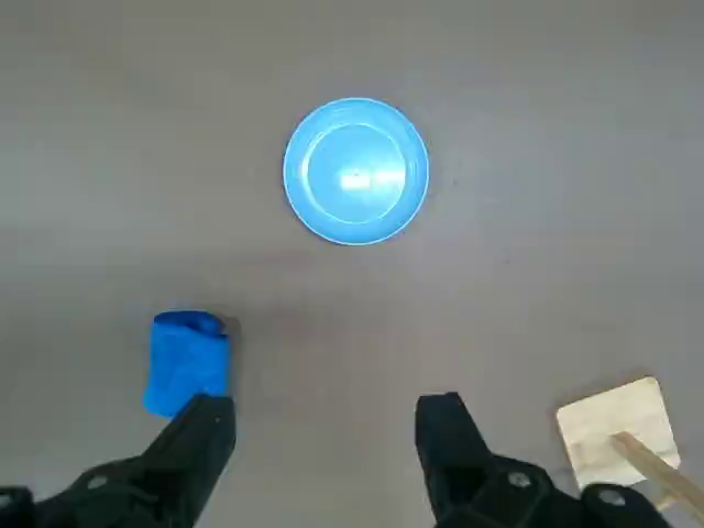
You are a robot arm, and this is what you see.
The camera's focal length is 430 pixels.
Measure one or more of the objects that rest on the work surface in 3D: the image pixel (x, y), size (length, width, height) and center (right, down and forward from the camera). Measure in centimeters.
blue plate: [355, 172]; [19.4, 19.2, 1.7]; [0.6, -12.6, 59.3] cm
blue cloth: [189, 355]; [15.7, 11.3, 4.0]; [-23.3, 14.5, 61.6] cm

